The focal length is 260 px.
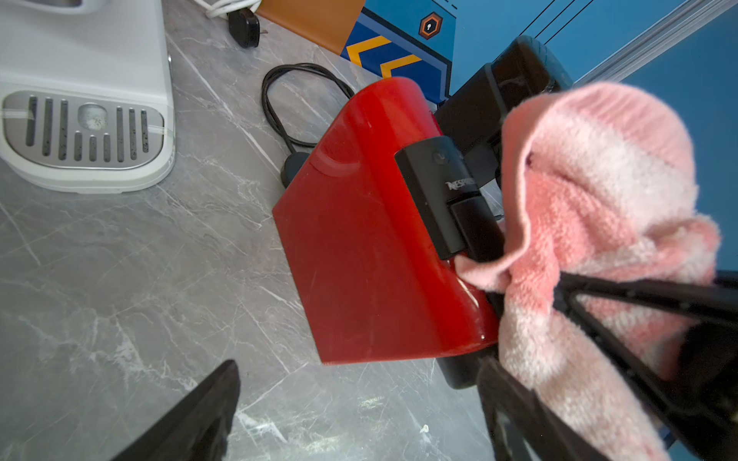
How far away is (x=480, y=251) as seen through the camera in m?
0.154

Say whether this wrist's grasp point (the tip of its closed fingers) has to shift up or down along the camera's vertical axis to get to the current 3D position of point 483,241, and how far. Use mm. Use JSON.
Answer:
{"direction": "up", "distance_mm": 42}

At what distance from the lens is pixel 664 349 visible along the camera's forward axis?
11.8 cm

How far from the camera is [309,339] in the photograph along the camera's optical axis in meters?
0.282

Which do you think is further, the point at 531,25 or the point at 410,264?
the point at 531,25

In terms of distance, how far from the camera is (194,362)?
0.224 metres

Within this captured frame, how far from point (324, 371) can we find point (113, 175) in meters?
0.263

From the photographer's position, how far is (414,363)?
33.5cm

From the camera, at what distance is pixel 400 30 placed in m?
0.508

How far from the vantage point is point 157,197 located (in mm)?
256

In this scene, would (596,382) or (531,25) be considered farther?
(531,25)

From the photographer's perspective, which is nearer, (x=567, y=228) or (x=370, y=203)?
(x=567, y=228)

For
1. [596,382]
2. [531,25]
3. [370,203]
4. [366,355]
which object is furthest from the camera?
[531,25]

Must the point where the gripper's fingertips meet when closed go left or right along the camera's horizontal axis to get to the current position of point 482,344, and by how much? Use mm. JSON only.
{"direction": "right", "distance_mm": 70}

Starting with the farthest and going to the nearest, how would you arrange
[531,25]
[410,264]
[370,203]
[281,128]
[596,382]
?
[531,25]
[281,128]
[370,203]
[410,264]
[596,382]

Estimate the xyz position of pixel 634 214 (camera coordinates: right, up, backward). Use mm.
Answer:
(114, 5, -108)

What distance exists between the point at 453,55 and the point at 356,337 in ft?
1.961

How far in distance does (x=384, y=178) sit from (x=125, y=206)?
0.801ft

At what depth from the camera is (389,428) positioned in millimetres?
289

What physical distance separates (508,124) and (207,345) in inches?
11.06

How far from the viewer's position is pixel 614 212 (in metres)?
0.109

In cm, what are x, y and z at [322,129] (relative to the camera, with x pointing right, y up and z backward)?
(-6.1, 14.3, -40.8)

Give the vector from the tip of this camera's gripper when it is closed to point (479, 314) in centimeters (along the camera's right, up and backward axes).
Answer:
(7.0, 0.2, -5.6)

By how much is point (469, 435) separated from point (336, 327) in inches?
9.94

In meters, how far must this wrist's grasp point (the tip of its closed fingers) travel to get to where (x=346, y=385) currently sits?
0.220

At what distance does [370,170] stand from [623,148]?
0.425 feet

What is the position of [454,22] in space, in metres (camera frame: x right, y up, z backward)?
(0.184, 0.375, -0.507)
